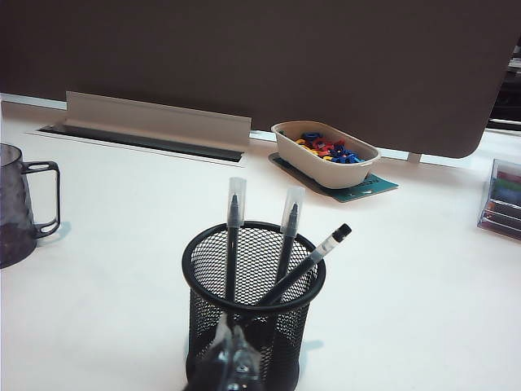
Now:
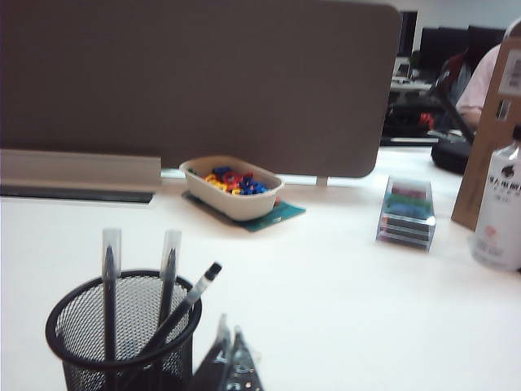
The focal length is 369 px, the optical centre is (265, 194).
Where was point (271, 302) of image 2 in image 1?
[366, 273]
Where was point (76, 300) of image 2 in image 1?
[206, 240]
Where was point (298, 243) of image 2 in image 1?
[391, 219]
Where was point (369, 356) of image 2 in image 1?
[474, 342]
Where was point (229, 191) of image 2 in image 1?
[321, 158]
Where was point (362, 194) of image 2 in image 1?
[459, 175]
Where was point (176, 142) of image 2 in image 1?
[267, 103]
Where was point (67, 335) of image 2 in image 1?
[197, 269]
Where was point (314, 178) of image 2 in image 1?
[406, 154]
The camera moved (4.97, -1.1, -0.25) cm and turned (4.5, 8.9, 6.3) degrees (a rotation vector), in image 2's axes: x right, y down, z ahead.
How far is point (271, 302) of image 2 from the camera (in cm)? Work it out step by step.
Same point in image 1: (366, 273)
Lens distortion: small
Corrected for the turn = (366, 273) rotated by (-4.5, -8.9, -6.3) degrees = (317, 292)
Shift in x = 317 - 271 = 46 px
Pixels from centre = 317 - 265 = 52 px
Depth = (focal length * move right - pixels from centre * move ahead) / shift = (369 * 4.97 - 52 * (-0.25)) / 46 = (1833.93 - (-13)) / 46 = 1846.93 / 46 = 40.2 cm
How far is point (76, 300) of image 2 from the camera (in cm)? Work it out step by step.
Same point in image 1: (206, 240)
Lens distortion: small
Corrected for the turn = (206, 240) rotated by (-4.5, -8.9, -6.3) degrees = (151, 282)
Shift in x = 151 - 76 = 75 px
Pixels from centre = 151 - 265 = -114 px
Depth = (focal length * move right - pixels from centre * move ahead) / shift = (369 * 4.97 - (-114) * (-0.25)) / 75 = (1833.93 - 28.5) / 75 = 1805.43 / 75 = 24.1 cm
